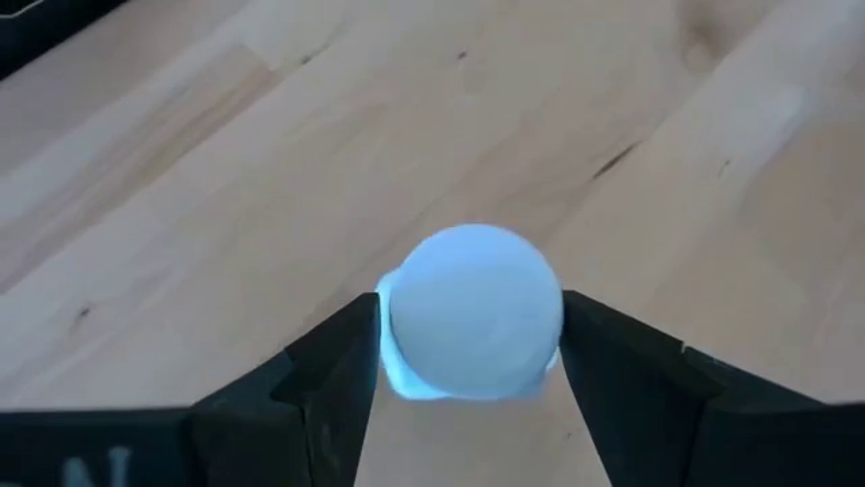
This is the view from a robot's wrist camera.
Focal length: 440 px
The straight-line distance between the gripper tips and the white cap located at (473, 311) is 17 millimetres.
